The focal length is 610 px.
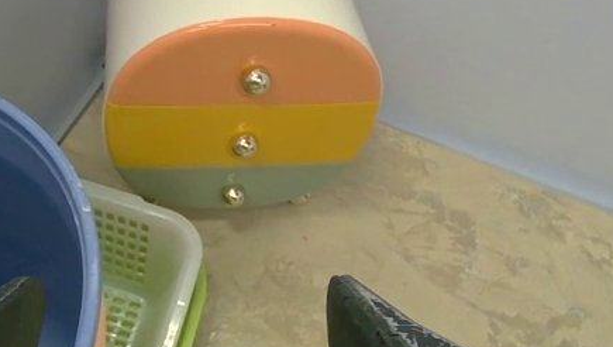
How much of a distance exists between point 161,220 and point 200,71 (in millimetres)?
126

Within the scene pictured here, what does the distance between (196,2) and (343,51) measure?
0.369ft

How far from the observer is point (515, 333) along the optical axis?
0.615m

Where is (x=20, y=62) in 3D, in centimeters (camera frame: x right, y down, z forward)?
(-28.4, -11.0, 57.0)

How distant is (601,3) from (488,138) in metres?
0.190

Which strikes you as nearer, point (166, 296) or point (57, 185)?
point (57, 185)

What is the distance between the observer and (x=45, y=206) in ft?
1.006

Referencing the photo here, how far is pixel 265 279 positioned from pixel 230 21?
0.887 ft

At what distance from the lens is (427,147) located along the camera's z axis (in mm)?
730

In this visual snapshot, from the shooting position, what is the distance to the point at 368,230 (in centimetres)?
64.7

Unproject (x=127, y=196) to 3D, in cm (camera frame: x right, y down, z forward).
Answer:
(-14.7, 1.9, 48.3)

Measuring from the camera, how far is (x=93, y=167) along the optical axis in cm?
63.0

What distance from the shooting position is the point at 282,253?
2.002 ft

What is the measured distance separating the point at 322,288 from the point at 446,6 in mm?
302

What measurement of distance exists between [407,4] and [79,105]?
380 millimetres

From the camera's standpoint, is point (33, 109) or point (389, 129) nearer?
point (33, 109)

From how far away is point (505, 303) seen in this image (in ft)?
2.069

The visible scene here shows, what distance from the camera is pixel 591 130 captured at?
26.75 inches

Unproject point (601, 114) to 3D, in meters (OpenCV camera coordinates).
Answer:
(0.294, -0.059, 0.663)

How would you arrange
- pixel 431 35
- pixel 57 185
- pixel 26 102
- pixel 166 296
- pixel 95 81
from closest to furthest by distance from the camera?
pixel 57 185
pixel 166 296
pixel 26 102
pixel 431 35
pixel 95 81

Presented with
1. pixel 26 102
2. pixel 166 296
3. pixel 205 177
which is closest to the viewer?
pixel 166 296

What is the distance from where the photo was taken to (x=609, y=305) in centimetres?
65.5

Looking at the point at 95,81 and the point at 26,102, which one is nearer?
the point at 26,102
